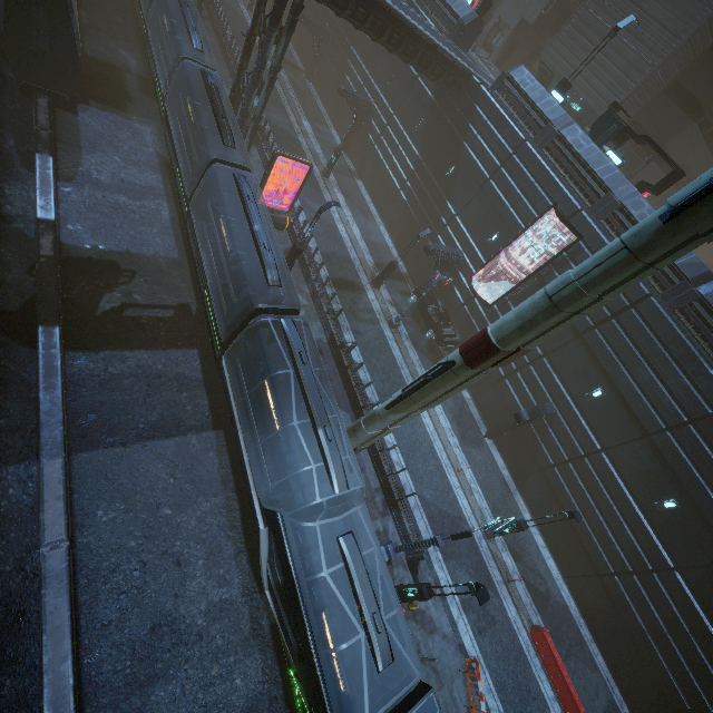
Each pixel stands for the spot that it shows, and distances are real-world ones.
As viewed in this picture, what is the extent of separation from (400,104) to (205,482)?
3229cm

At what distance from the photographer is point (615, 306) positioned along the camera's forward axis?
1873 cm

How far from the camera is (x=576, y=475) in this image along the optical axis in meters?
20.5

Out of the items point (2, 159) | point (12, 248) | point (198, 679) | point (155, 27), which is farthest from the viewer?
point (155, 27)

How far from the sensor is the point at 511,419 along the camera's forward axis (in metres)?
23.2

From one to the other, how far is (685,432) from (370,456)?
14.9 m

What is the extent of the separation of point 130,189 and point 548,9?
39493 mm

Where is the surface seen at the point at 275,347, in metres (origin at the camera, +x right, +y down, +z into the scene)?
(-3.31, -0.39, 14.62)

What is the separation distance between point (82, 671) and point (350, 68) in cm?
4505

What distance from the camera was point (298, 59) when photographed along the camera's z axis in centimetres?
4159

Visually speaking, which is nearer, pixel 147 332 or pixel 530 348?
pixel 530 348

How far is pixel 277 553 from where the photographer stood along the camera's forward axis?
11.3 metres

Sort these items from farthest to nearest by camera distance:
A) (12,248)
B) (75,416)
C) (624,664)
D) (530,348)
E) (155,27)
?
(155,27), (624,664), (12,248), (75,416), (530,348)

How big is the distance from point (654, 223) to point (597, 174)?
16.2m

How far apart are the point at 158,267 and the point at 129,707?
56.8 ft

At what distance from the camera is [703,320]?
1662cm

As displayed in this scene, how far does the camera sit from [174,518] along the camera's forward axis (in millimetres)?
13375

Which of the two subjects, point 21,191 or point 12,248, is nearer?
point 12,248

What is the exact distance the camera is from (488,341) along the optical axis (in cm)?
989

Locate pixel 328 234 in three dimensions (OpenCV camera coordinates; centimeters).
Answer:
(-212, -908, 2655)

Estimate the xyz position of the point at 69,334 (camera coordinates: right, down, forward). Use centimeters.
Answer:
(-1178, -89, 1464)

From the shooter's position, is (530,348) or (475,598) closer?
(530,348)

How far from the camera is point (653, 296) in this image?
17688 millimetres
